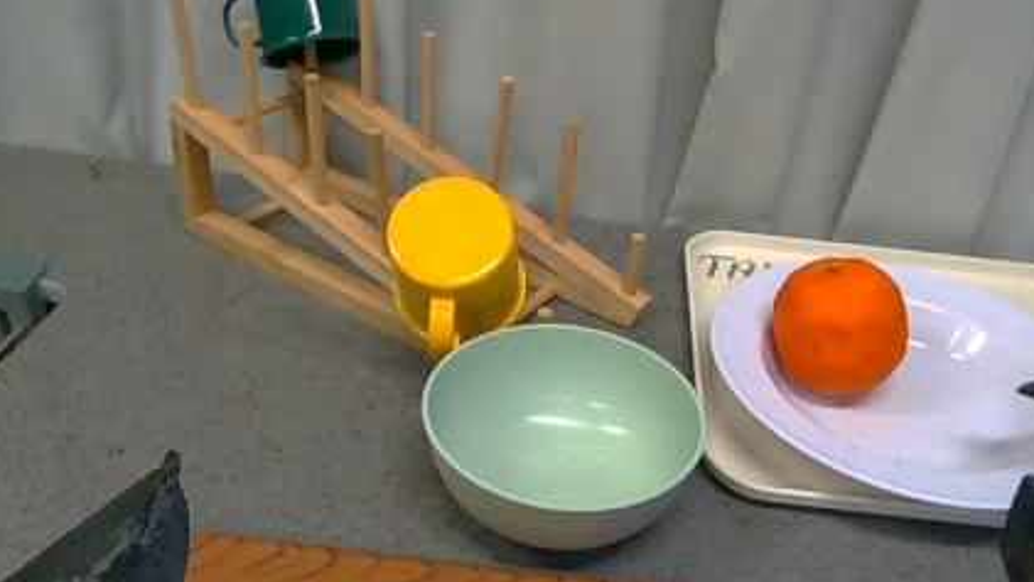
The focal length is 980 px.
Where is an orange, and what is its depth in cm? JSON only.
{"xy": [838, 313], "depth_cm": 53.9}
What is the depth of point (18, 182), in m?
0.771
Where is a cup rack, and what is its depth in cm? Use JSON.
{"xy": [310, 101], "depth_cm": 62.4}
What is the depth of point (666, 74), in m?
0.701
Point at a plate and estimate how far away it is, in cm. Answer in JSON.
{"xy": [949, 433], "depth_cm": 56.4}
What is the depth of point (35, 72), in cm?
78.1
